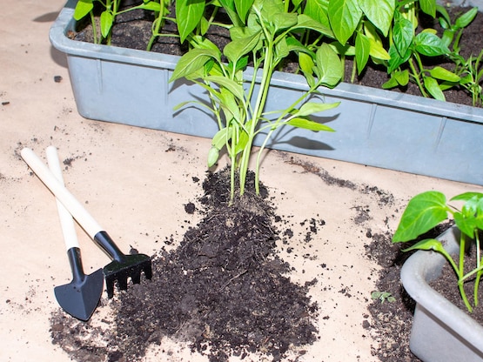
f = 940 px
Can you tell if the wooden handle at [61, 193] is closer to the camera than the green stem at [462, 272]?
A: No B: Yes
A
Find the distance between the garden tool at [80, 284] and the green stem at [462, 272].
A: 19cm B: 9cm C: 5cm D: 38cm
D
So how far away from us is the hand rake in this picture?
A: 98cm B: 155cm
A
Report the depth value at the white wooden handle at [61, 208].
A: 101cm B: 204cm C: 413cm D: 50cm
A
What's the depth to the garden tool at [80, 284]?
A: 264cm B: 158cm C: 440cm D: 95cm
D
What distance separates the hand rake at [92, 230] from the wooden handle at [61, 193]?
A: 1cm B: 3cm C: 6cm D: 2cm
C
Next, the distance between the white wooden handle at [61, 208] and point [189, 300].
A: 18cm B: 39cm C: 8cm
A
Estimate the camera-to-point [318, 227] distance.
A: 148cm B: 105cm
B
